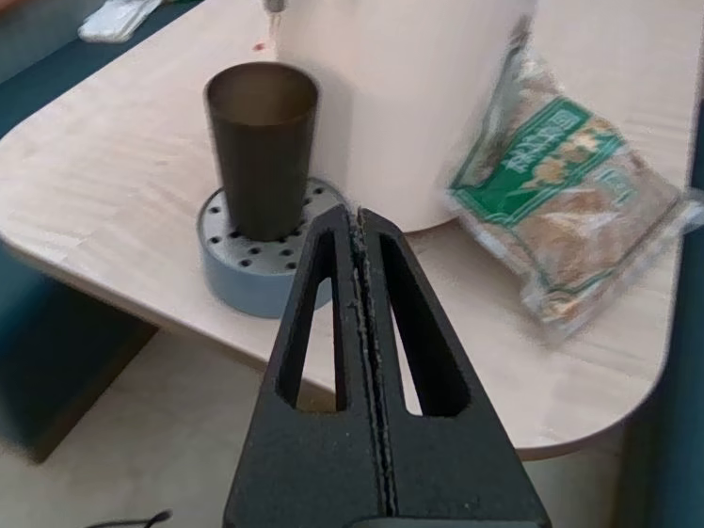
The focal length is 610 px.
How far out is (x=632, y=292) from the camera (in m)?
0.503

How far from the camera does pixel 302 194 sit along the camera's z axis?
1.452 feet

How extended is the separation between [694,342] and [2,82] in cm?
134.1

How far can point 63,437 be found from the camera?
1.121m

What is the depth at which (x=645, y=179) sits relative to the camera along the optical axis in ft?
1.657

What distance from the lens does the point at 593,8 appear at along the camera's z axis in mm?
878

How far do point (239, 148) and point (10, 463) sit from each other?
102.8 cm

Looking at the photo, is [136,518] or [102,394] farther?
[102,394]

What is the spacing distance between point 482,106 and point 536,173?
8.1 cm

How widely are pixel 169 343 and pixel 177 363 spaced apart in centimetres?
6.2

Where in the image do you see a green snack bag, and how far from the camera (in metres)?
[562, 187], 0.482 metres

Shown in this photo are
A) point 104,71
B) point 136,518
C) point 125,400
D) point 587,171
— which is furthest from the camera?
point 125,400

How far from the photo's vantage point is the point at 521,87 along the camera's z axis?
45.8 cm

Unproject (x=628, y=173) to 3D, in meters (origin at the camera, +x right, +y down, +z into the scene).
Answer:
(0.216, -0.071, 0.498)

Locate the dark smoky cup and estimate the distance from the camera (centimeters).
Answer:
[261, 149], 38.9 centimeters

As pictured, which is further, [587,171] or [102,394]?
[102,394]

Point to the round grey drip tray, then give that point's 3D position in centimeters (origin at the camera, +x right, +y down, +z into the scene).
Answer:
(222, 248), at (-9.7, -1.2, 44.9)

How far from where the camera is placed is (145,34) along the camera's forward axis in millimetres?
1320

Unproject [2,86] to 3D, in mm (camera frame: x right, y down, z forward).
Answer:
(-727, -371, 1197)

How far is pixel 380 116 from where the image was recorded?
0.438 meters
